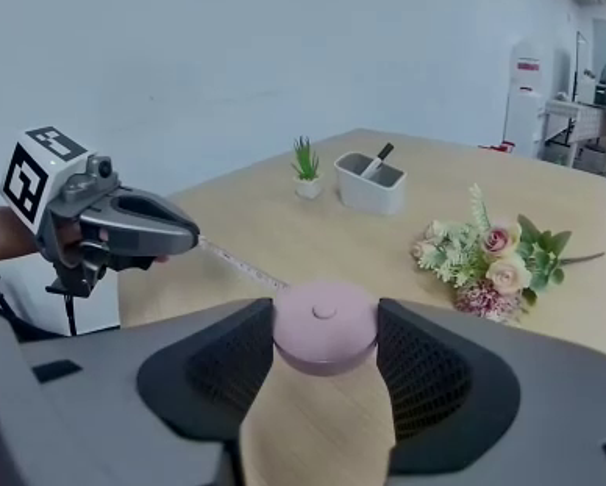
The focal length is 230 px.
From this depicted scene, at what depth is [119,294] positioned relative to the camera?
1.178 feet

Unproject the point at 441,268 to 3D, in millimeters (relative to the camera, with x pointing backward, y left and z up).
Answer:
(-237, -149, -33)

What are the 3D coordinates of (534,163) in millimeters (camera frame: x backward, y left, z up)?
(-485, -690, 196)

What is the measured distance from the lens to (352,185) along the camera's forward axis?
0.430 metres

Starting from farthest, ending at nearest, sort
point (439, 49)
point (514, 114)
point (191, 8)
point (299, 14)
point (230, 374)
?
point (514, 114), point (439, 49), point (299, 14), point (191, 8), point (230, 374)

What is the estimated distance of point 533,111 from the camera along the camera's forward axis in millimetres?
1344

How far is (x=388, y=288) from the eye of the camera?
30.4 cm

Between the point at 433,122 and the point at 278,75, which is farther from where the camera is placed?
the point at 433,122

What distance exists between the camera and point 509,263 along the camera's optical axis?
0.594ft

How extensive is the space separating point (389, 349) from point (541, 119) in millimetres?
2841

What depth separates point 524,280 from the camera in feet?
0.580

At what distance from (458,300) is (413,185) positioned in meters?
0.335

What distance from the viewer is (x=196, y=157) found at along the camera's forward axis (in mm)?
862

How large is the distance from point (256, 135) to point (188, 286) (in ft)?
2.440

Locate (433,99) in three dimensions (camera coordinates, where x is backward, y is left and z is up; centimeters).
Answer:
(-114.0, -81.1, 85.8)

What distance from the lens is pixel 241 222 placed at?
489 mm

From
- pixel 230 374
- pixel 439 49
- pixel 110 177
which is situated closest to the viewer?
pixel 230 374

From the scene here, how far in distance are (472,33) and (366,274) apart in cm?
191.3

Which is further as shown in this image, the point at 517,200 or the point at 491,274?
the point at 517,200

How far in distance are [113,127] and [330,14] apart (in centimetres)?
99.8

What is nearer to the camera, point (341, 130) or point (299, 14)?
point (299, 14)

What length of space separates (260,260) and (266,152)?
2.319ft

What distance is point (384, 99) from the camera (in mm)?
1022
